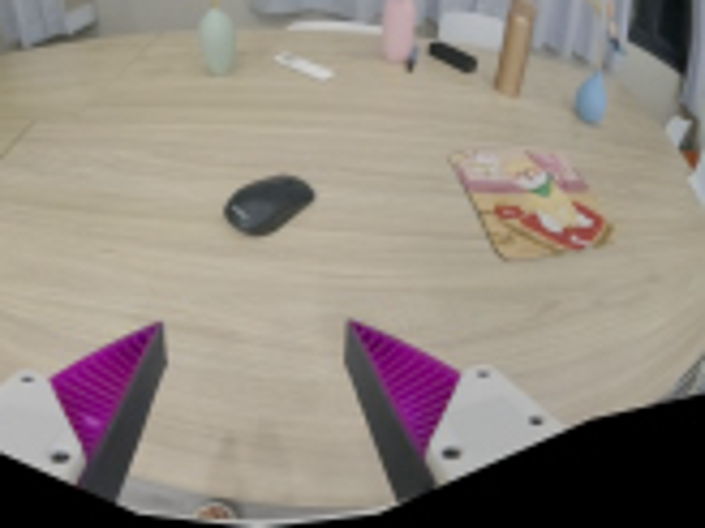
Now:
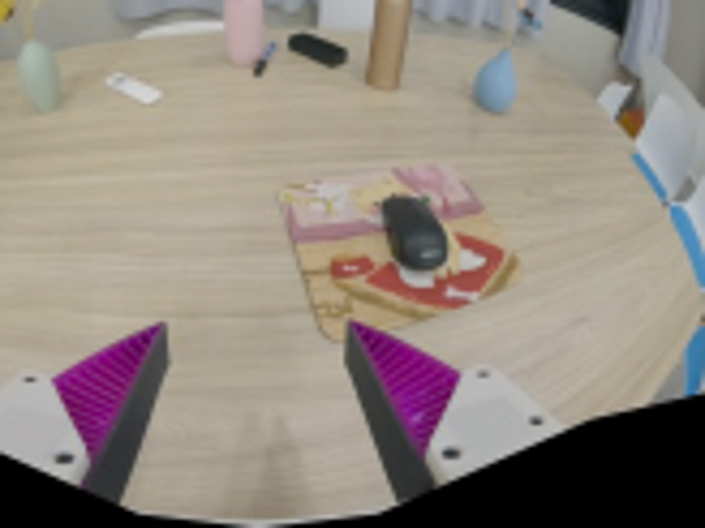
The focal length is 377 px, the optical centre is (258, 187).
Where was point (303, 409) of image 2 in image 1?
[489, 307]
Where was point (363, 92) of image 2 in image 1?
[493, 94]
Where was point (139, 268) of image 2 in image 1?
[349, 196]
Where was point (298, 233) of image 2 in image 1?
[469, 184]
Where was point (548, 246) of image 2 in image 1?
[631, 223]
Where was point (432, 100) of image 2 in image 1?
[544, 108]
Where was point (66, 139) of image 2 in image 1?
[249, 98]
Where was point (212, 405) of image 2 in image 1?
[425, 300]
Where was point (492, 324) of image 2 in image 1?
[600, 266]
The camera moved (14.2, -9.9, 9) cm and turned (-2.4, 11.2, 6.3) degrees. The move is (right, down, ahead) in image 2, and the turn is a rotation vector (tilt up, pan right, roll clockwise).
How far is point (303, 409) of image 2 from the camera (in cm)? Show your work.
Match in image 1: (489, 307)
Lens distortion: too large to triangulate
Depth ≈ 26.8 cm
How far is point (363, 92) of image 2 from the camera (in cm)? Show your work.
Match in image 1: (493, 94)
Lens distortion: too large to triangulate
Depth ≈ 63.3 cm
